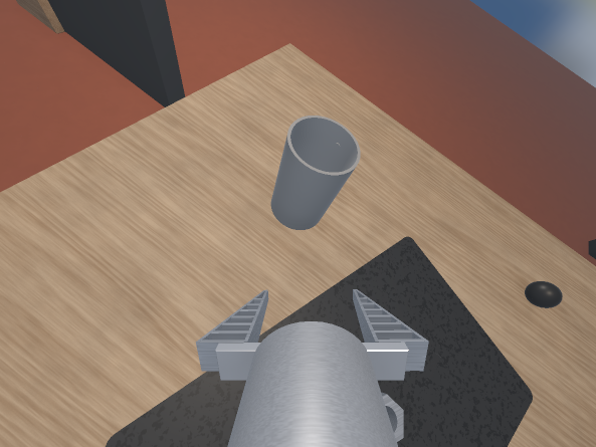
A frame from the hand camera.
Prompt: is the ball at pixel (543, 294) left of the jaws
Response: no

Prompt: Estimate the gripper-frame move that brings the fingertips to the mug at pixel (308, 183). Use a full sentence.
Response: I'd say 2 millimeters to the left, 79 millimeters up and 68 millimeters forward.

Prompt: How far does the arm still need to advance before the fingertips are even with the ball at pixel (543, 294)? Tell me briefly.
Response: Close to 141 millimeters.

Prompt: how far in front of the tool tip is the point at (423, 172), along the approach
Tell me briefly.
Response: About 283 millimeters.

Prompt: Along the viewing direction, how far away is the point at (301, 91)? Tell me briefly.
Response: Estimated at 421 millimeters.

Prompt: What direction, left or right, puts the gripper in line with the point at (301, 91)? Tell me briefly.
Response: Left, as far as I can tell.

Prompt: how about the point at (423, 172), up or down from the tool axis in the gripper cam? Tell me briefly.
Response: Up in the wrist-cam view.

